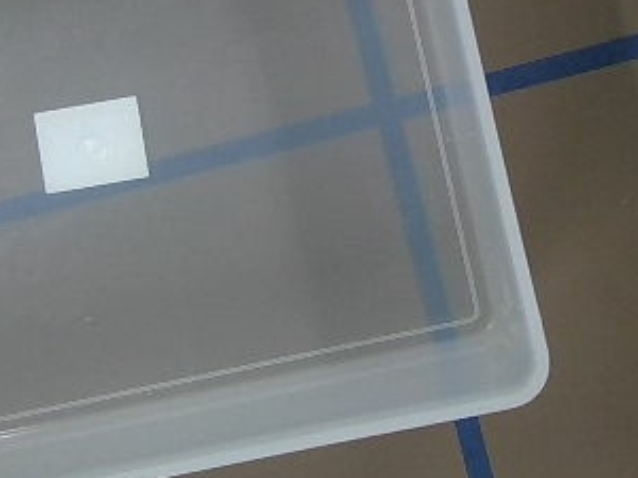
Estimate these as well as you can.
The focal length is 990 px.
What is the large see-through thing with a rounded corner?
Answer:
A clear plastic bin or tray
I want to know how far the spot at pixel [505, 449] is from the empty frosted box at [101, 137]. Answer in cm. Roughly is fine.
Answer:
21 centimetres
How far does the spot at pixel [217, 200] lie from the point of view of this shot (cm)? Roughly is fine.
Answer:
42 centimetres
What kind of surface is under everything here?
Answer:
It is a plain brown surface marked with crossing strips of blue tape.
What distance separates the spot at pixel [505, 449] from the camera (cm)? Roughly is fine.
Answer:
41 centimetres
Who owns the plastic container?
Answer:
The photo doesn't show who owns it, so I can't tell.
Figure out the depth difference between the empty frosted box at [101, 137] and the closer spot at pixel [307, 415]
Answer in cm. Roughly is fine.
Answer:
7 centimetres
